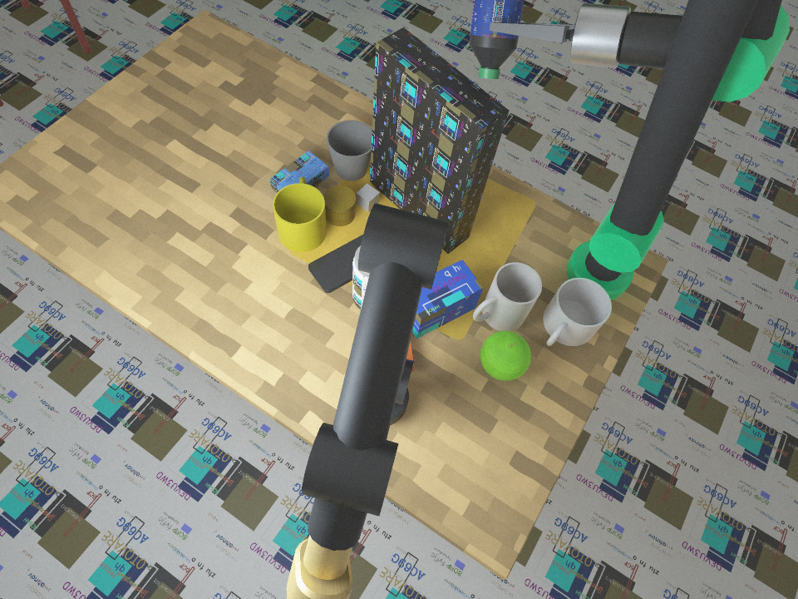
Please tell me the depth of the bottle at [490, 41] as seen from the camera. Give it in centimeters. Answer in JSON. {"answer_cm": 81.8}
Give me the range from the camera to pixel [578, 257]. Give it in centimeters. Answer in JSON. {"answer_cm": 107.6}
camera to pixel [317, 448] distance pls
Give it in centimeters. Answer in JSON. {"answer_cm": 50.4}
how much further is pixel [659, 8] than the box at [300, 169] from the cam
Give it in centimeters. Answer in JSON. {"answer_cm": 154.0}
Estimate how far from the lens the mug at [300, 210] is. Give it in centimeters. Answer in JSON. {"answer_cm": 111.1}
